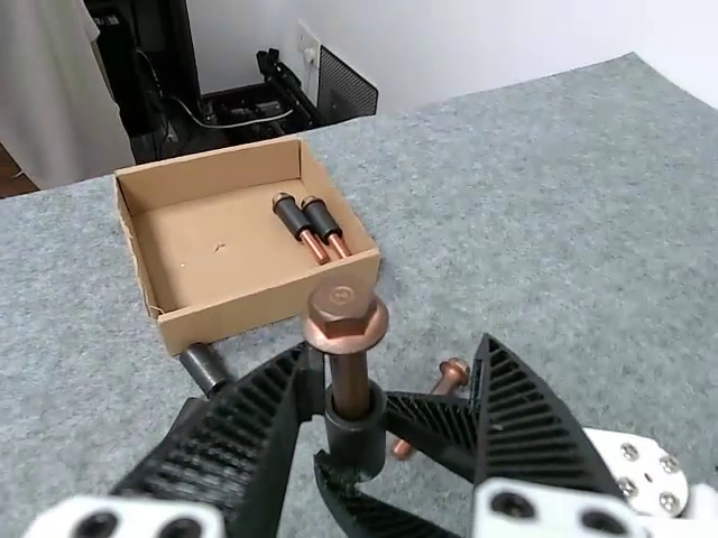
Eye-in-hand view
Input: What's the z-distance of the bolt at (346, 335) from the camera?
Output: about 0.117 meters
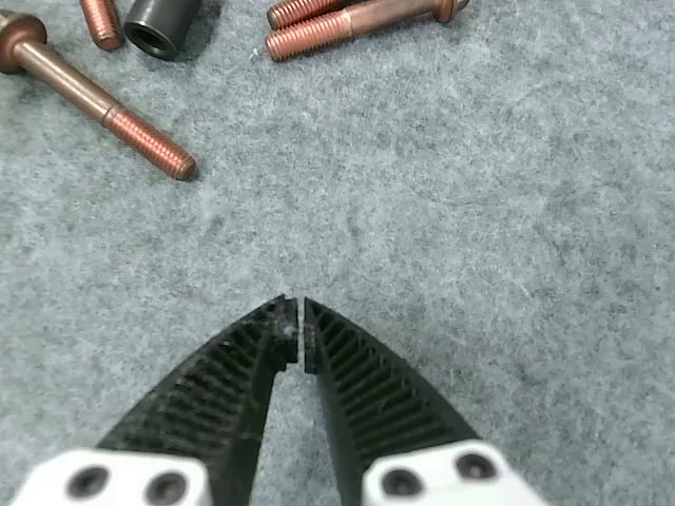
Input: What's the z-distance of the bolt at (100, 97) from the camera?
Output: about 0.150 meters
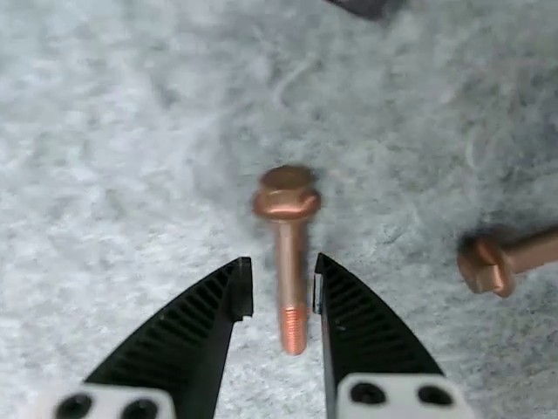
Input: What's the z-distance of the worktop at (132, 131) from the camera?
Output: about 0.118 meters
